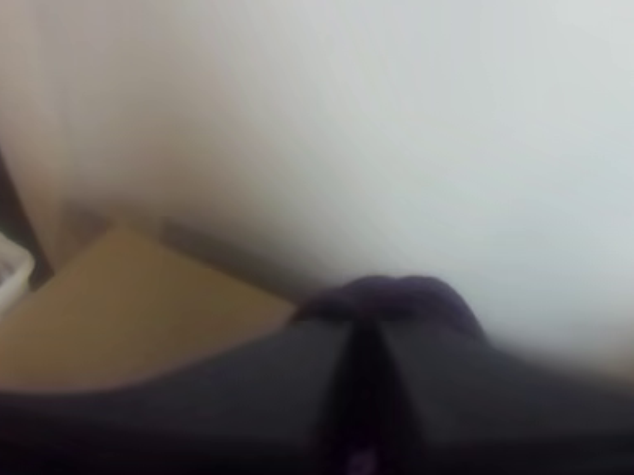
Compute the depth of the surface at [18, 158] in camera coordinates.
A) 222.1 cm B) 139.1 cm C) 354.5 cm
B
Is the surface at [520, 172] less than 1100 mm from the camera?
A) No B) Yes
B
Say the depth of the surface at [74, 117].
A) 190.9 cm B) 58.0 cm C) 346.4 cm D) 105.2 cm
D
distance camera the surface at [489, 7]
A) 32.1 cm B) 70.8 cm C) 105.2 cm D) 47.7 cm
D
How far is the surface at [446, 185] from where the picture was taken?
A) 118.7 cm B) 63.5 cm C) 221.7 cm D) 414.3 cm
B
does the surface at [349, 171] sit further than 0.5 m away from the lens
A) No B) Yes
B
